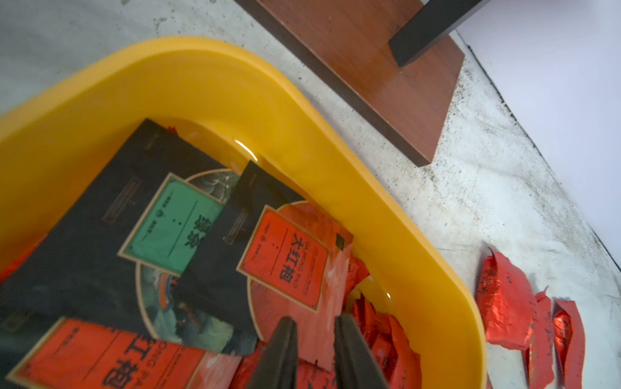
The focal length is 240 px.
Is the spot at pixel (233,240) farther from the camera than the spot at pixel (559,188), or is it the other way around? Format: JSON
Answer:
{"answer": "spot at pixel (559,188)"}
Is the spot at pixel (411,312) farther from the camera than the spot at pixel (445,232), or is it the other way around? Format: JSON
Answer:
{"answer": "spot at pixel (445,232)"}
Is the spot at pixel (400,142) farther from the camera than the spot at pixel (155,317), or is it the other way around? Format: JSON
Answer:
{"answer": "spot at pixel (400,142)"}
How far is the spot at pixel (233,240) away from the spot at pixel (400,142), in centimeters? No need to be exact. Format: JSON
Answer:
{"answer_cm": 17}
